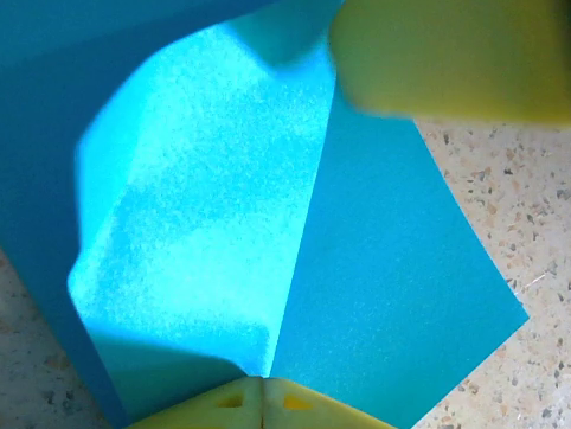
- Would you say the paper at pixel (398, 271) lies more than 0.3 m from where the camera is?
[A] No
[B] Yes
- [A] No
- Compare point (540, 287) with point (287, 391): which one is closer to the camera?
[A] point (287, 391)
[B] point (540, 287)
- [A] point (287, 391)
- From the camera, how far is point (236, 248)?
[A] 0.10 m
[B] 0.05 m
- [A] 0.10 m
